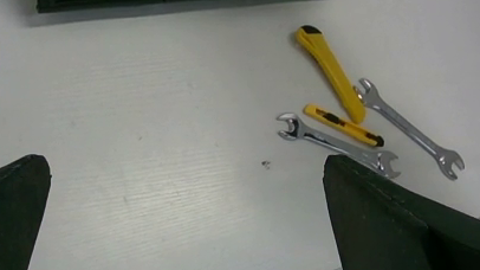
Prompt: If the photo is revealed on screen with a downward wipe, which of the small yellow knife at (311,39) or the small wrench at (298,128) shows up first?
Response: the small yellow knife

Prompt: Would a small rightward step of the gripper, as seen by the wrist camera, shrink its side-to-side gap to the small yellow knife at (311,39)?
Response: yes

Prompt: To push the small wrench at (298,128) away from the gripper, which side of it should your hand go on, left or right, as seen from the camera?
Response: left

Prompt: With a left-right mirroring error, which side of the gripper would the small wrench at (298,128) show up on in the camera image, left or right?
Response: left

